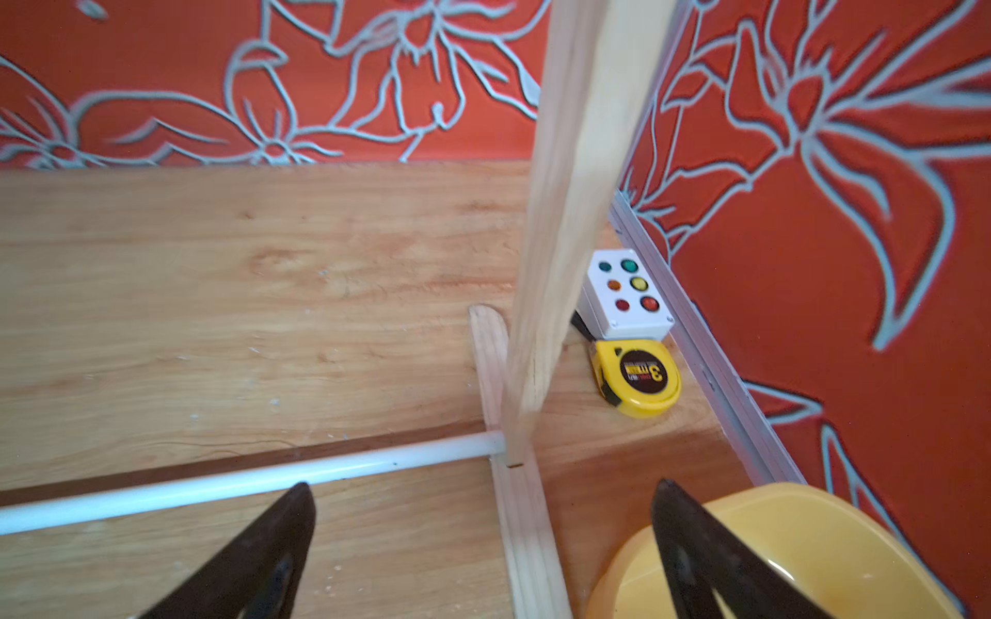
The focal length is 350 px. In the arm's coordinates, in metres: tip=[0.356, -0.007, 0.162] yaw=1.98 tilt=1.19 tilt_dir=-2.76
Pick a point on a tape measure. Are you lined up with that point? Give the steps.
Tape measure: at (638, 377)
Spot straight below the gripper: (469, 568)
Offset right in the image ~ 0.120 m
Offset up in the image ~ 0.107 m
Image right, in the arm's axes = (cos(yaw), sin(yaw)) = (cos(1.98), sin(1.98)) = (-0.398, 0.917)
Image up, in the arm's axes = (-sin(yaw), cos(yaw)) = (-0.917, -0.398)
Move = offset right * image right + offset up * image up = 0.120 * (-0.398, 0.917) + 0.107 * (-0.917, -0.398) = (-0.146, 0.067) m
Target = tip + move = (0.356, -0.007) + (-0.146, 0.067) = (0.210, 0.060) m
Length of the move = sqrt((-0.146)**2 + 0.067**2) = 0.161 m
Lined up (within 0.02 m)? 0.161 >= 0.02, so no
